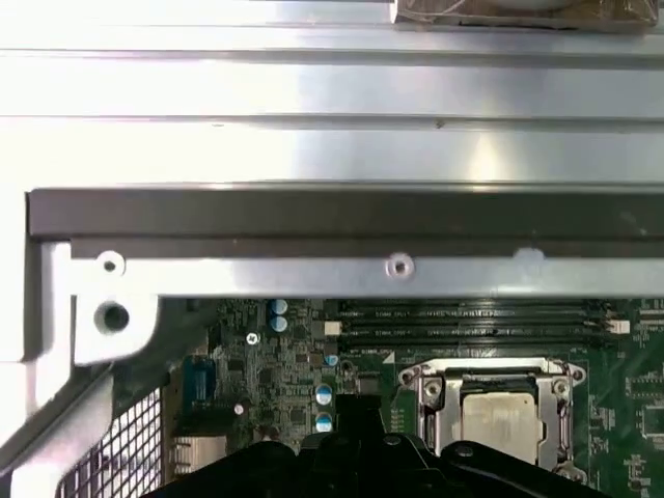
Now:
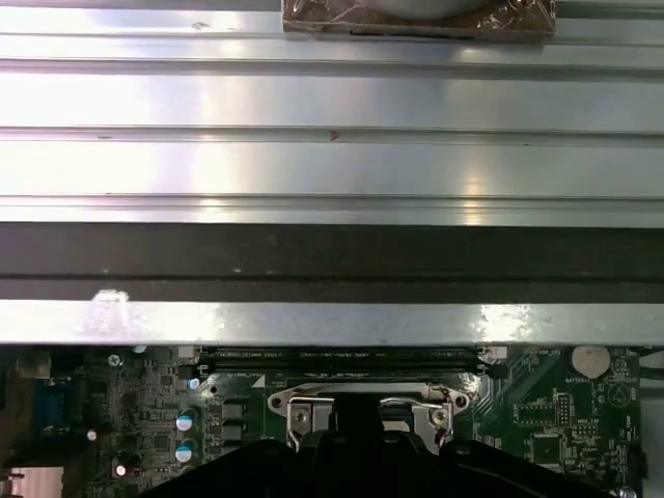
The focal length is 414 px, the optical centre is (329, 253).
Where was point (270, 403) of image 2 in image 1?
[401, 378]
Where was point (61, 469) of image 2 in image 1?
[223, 438]
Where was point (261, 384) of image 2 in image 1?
[392, 360]
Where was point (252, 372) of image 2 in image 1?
[383, 349]
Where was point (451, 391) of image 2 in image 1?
[570, 365]
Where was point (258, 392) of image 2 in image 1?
[389, 368]
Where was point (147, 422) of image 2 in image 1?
[284, 398]
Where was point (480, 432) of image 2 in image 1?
[595, 403]
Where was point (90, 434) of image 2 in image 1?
[237, 408]
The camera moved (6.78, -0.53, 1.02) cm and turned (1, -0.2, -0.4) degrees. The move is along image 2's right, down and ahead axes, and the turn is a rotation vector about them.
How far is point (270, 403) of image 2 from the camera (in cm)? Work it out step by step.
Same point in image 1: (401, 378)
Lens distortion: small
Corrected for the turn = (401, 378) rotated by (-1, 0.2, 0.4) degrees = (402, 387)
Parallax in x = 402 − 270 = 132 px
Pixels from centre = 402 − 329 = 73 px
Depth = (focal length × move right − pixels from centre × move ahead) / parallax = (414 × 6.78 − 73 × 1.02) / 132 = (2806.92 − 74.46) / 132 = 2732.46 / 132 = 20.7 cm
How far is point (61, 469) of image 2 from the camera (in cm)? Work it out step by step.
Same point in image 1: (223, 438)
Lens distortion: small
Corrected for the turn = (223, 438) rotated by (-1, 0.2, 0.4) degrees = (222, 446)
Parallax in x = 222 − 61 = 161 px
Pixels from centre = 222 − 329 = -107 px
Depth = (focal length × move right − pixels from centre × move ahead) / parallax = (414 × 6.78 − (-107) × 1.02) / 161 = (2806.92 − (-109.14)) / 161 = 2916.06 / 161 = 18.1 cm
